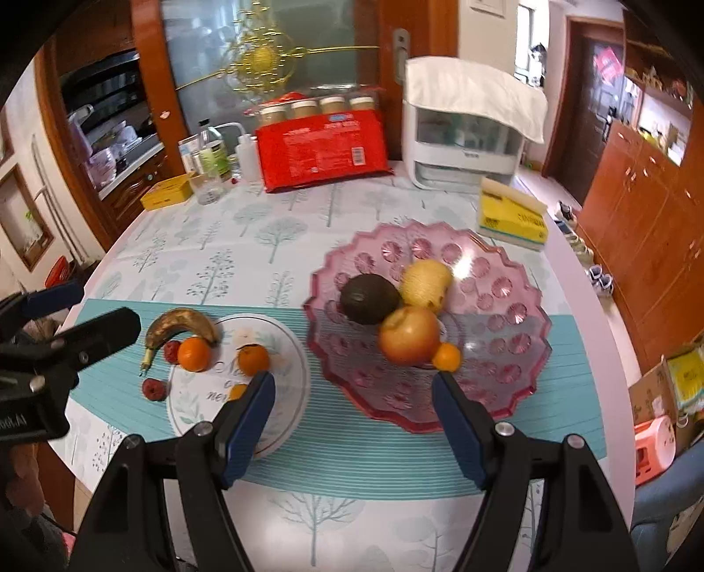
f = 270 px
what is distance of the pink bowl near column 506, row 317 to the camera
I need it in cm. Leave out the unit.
29.4

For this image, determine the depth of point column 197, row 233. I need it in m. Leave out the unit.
0.498

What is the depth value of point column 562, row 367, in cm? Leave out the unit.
27.5

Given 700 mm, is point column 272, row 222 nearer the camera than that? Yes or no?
Yes

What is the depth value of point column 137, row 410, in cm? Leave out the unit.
26.5

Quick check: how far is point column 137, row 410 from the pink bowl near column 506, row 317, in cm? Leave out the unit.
51.1

